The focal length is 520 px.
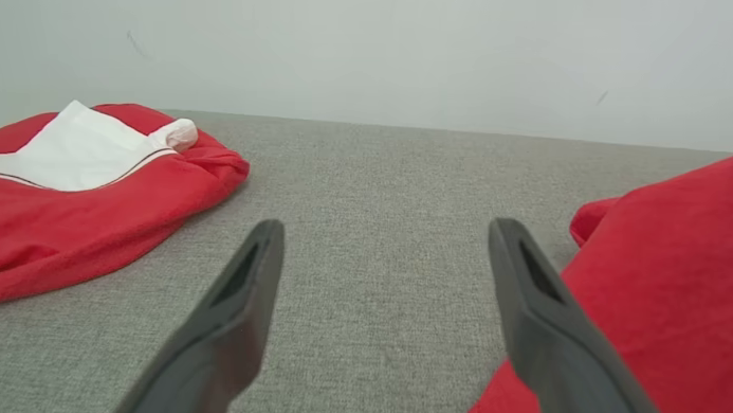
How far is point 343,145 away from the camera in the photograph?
0.405m

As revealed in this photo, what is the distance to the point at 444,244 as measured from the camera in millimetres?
284

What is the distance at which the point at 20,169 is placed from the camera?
0.315 meters

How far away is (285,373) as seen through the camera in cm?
21.0

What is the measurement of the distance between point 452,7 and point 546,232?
358 millimetres

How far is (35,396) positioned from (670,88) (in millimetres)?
662

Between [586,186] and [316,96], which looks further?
[316,96]

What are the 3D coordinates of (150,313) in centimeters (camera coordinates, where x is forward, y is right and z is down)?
(23.3, -9.8, 4.9)

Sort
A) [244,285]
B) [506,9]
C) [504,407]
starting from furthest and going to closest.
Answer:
[506,9] > [504,407] > [244,285]

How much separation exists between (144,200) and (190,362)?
0.230m

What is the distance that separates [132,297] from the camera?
0.241 m

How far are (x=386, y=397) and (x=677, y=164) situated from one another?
0.339m

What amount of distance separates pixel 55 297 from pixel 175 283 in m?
0.054

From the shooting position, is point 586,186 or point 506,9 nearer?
point 586,186

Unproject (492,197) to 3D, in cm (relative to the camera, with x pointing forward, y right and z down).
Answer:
(33.2, 8.2, -0.6)

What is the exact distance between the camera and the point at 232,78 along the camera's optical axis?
2.017 feet

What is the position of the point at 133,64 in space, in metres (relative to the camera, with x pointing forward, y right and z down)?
(0.613, -0.274, -0.168)

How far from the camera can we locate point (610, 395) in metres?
0.066

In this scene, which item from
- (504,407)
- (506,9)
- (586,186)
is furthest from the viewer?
(506,9)

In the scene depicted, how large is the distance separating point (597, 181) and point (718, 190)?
5.51 inches

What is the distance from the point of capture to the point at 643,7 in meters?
0.557

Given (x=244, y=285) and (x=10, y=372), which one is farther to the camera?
(x=10, y=372)

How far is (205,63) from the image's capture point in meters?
0.608
